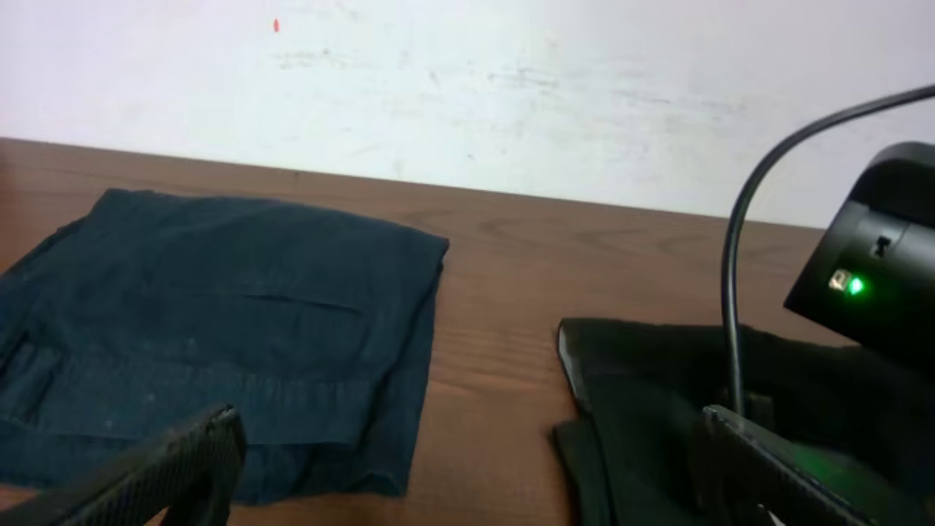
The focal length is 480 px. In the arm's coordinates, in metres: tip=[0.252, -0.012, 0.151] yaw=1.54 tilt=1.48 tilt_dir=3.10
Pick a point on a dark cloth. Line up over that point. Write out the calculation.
Dark cloth: at (190, 304)
Spot straight below the gripper: below the image
Offset right in the image ≈ -0.160 m
Offset up in the image ≈ 0.173 m
Image right, in the arm's axes = (cos(yaw), sin(yaw)) = (cos(1.54), sin(1.54)) = (0.031, 1.000)
Image up, in the arm's axes = (-sin(yaw), cos(yaw)) = (-1.000, 0.031)
Move = offset right × image right + offset up × image up = -0.160 × (0.031, 1.000) + 0.173 × (-1.000, 0.031) = (-0.178, -0.155) m
Target = tip + move = (0.252, -0.012) + (-0.178, -0.155) = (0.074, -0.167) m
Length of the move = √((-0.178)² + (-0.155)²) = 0.236 m
Lined up before the move (within 0.02 m)? 0.236 ≥ 0.02, so no
